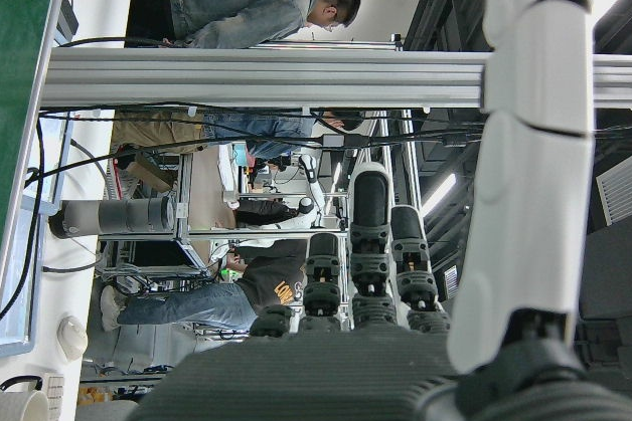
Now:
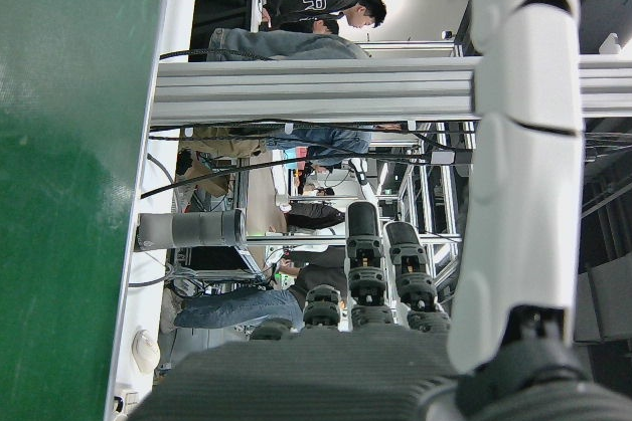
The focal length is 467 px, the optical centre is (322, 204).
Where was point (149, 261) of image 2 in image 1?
[77, 249]
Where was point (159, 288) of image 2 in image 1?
[88, 276]
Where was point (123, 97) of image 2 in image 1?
[4, 69]
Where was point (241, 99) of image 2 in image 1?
[144, 82]
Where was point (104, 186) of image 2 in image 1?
out of view
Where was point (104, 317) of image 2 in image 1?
out of view
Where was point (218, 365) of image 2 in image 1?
on the gripper
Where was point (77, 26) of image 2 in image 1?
out of view
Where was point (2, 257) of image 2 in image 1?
out of view
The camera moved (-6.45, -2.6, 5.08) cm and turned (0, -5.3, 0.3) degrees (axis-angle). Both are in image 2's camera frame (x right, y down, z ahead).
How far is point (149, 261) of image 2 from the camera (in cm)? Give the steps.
Match in image 1: (77, 249)
Lens distortion: small
Without the rotation = (77, 249) rotated by (0, 5.3, -0.3) degrees = (130, 248)
Disparity in x = 130 − 149 = -19 px
Pixels from centre = 130 − 322 = -192 px
Depth = (focal length × move right − pixels from centre × move ahead) / disparity = (467 × (-6.45) − (-192) × 5.08) / (-19) = (-3012.15 − (-975.36)) / (-19) = -2036.79 / (-19) = 107.2 cm
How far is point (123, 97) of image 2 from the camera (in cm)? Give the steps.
Match in image 1: (4, 69)
Lens distortion: small
Without the rotation = (4, 69) rotated by (0, 5.3, -0.3) degrees = (63, 78)
Disparity in x = 63 − 123 = -60 px
Pixels from centre = 63 − 322 = -259 px
Depth = (focal length × move right − pixels from centre × move ahead) / disparity = (467 × (-6.45) − (-259) × 5.08) / (-60) = (-3012.15 − (-1315.72)) / (-60) = -1696.43 / (-60) = 28.3 cm
